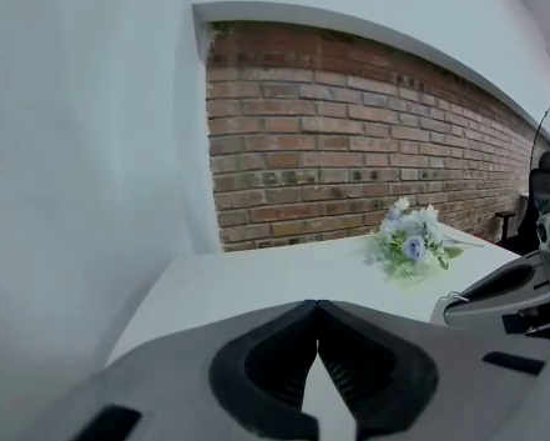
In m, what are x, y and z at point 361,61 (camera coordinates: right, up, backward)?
(0.280, 0.569, -0.494)

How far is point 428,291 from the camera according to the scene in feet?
0.75

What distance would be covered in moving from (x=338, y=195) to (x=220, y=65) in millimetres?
576

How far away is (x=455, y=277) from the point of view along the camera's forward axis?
0.23m

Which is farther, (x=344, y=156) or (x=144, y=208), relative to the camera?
(x=344, y=156)

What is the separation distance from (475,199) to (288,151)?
1167 millimetres

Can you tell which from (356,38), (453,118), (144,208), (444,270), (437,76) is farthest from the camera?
(453,118)

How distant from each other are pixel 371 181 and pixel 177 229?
0.63 metres

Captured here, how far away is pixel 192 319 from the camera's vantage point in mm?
256

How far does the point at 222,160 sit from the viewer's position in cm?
56.3

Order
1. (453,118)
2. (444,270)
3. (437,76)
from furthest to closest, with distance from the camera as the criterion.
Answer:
(453,118)
(437,76)
(444,270)

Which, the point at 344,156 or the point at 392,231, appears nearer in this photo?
the point at 392,231

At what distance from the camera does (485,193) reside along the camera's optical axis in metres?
0.73

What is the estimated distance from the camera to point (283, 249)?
1.427 feet

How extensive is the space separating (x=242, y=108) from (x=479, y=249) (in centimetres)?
75.7

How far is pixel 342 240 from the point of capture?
1.444ft

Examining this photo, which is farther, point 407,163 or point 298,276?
point 407,163

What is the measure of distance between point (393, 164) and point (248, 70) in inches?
24.14

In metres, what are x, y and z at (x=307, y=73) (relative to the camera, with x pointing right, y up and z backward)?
(0.085, 0.475, -0.503)

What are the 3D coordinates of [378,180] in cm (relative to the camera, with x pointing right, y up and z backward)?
(38.7, 15.2, -62.9)

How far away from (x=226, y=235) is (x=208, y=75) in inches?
19.87

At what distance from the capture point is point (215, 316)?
0.849ft

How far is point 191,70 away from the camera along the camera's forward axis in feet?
1.33
